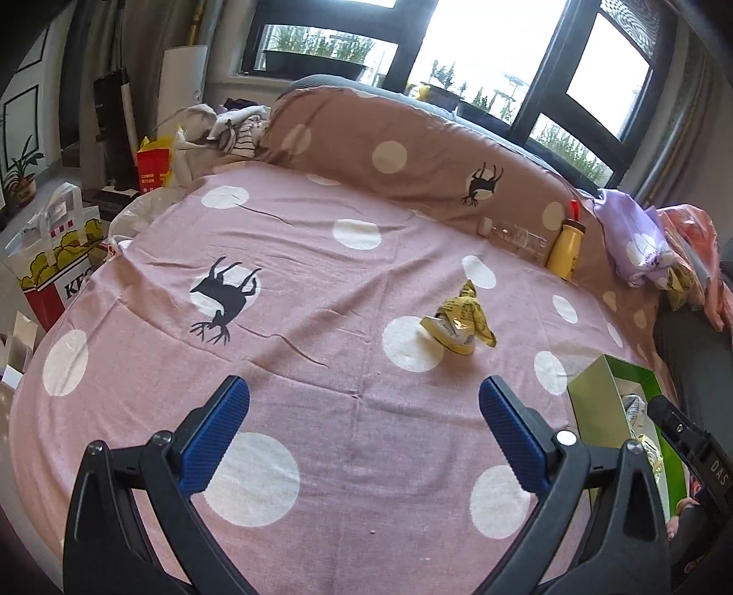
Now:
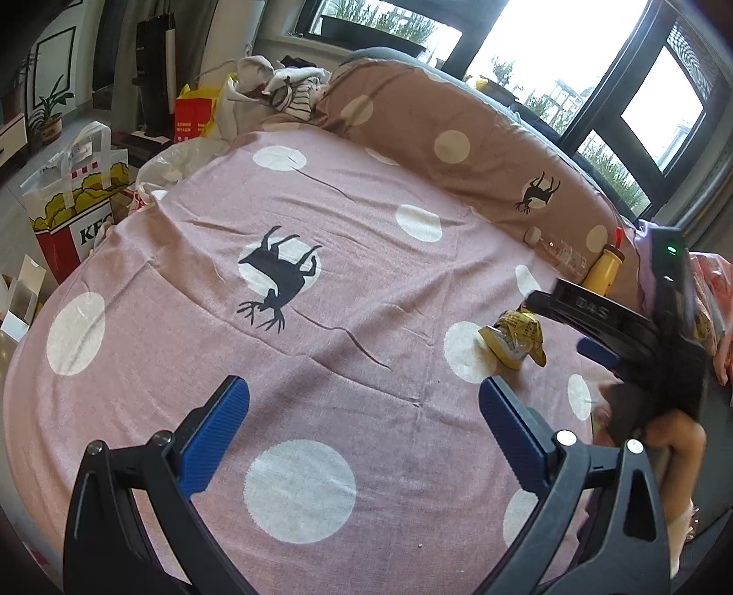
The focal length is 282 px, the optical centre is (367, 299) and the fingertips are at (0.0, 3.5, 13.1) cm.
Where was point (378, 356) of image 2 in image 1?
[314, 356]
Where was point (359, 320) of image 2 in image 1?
[292, 326]
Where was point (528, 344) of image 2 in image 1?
[469, 326]
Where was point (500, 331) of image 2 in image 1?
[440, 318]
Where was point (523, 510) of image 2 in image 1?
[494, 493]
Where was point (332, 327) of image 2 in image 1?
[270, 335]
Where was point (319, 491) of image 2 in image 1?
[264, 477]
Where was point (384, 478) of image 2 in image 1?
[326, 465]
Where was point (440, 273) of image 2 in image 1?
[375, 276]
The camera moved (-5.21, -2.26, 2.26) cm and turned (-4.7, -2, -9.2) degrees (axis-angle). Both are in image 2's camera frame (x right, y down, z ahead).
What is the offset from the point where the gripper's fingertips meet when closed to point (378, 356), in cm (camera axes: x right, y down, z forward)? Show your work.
In image 1: (314, 356)
Lens distortion: small
Corrected for the turn = (314, 356) rotated by (4.7, 2, 9.2) degrees = (318, 324)
Parallax in x = 318 - 378 = -60 px
Pixels from centre = 318 - 367 = -49 px
Depth = (focal length × move right - pixels from centre × move ahead) / parallax = (282 × (-5.21) - (-49) × 2.26) / (-60) = (-1469.22 - (-110.74)) / (-60) = -1358.48 / (-60) = 22.6 cm
Right of the camera = (x - centre x) × depth / focal length = (378 - 367) × 22.6 / 282 = 0.9 cm
Down from the camera = (y - centre y) × depth / focal length = (356 - 299) × 22.6 / 282 = 4.6 cm
From the fingertips = (right, down, depth) - fingertips = (0.9, 4.6, 22.6) - (0.0, 3.5, 13.1) = (0.9, 1.1, 9.5) cm
Would closing now pinch that exact spot? no
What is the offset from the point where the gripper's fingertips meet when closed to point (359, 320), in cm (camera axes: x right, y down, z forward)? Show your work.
In image 1: (292, 326)
Lens distortion: small
Corrected for the turn = (292, 326) rotated by (4.7, 2, 9.2) degrees = (301, 291)
Parallax in x = 301 - 359 = -58 px
Pixels from centre = 301 - 367 = -66 px
Depth = (focal length × move right - pixels from centre × move ahead) / parallax = (282 × (-5.21) - (-66) × 2.26) / (-58) = (-1469.22 - (-149.16)) / (-58) = -1320.06 / (-58) = 22.8 cm
Right of the camera = (x - centre x) × depth / focal length = (359 - 367) × 22.8 / 282 = -0.6 cm
Down from the camera = (y - centre y) × depth / focal length = (320 - 299) × 22.8 / 282 = 1.7 cm
From the fingertips = (right, down, depth) - fingertips = (-0.6, 1.7, 22.8) - (0.0, 3.5, 13.1) = (-0.6, -1.8, 9.7) cm
Would closing now pinch that exact spot? no
